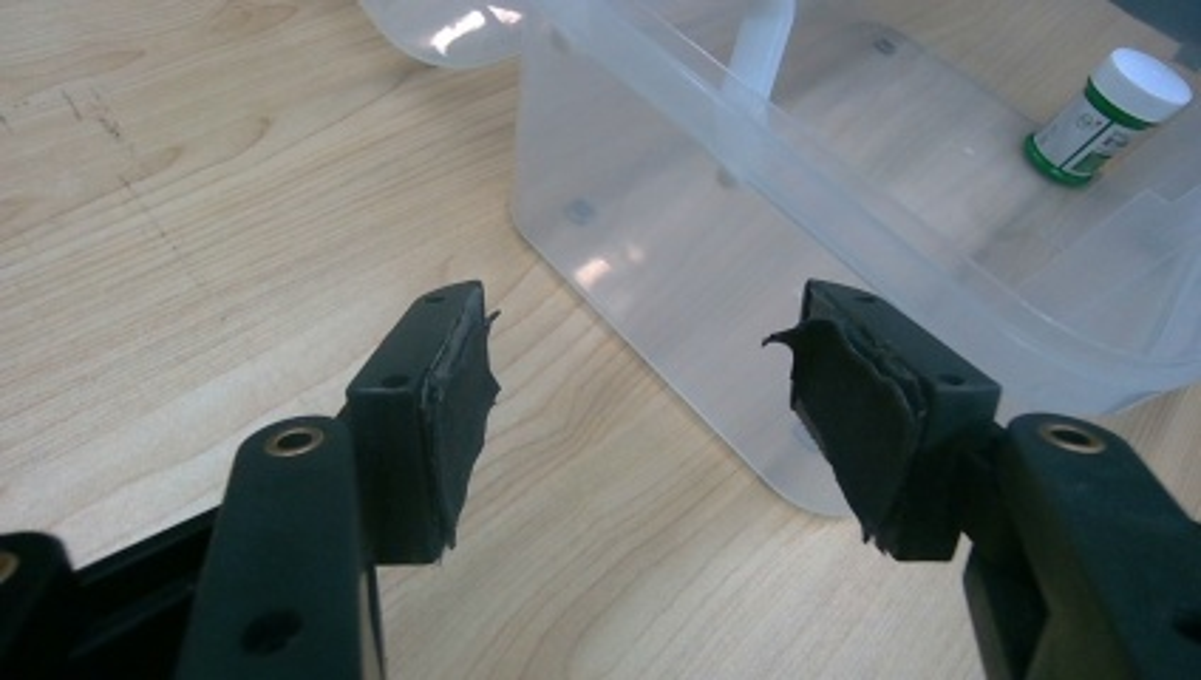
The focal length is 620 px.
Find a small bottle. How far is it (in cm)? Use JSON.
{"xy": [1137, 92], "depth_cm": 28.4}
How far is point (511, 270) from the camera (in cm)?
22.3
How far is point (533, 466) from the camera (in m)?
0.18
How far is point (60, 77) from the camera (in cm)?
22.9
